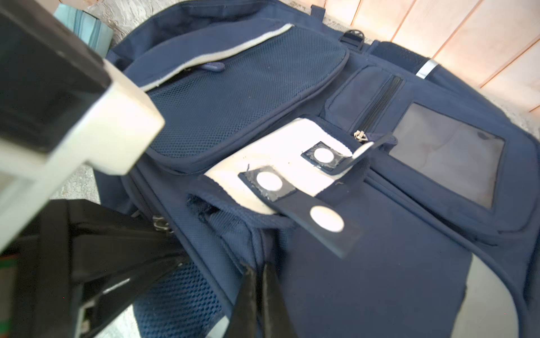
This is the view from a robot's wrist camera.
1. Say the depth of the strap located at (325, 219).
Approx. 8.9 cm.
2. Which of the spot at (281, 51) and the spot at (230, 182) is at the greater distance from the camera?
The spot at (281, 51).
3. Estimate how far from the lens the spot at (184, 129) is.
Approx. 14.3 cm.
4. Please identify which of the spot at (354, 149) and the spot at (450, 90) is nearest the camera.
The spot at (354, 149).
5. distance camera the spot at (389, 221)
Approx. 15.4 cm.
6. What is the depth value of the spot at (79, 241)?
Approx. 8.8 cm.
